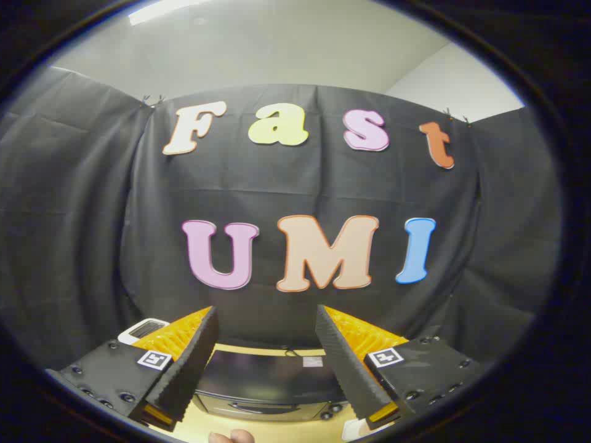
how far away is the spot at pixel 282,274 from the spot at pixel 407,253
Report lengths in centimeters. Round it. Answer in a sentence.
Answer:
The spot at pixel 407,253 and the spot at pixel 282,274 sit about 50 cm from each other.
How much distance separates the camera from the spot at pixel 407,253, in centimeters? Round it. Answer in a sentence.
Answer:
Measured from the camera, the spot at pixel 407,253 is 71 cm away.
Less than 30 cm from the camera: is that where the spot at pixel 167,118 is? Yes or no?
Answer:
No
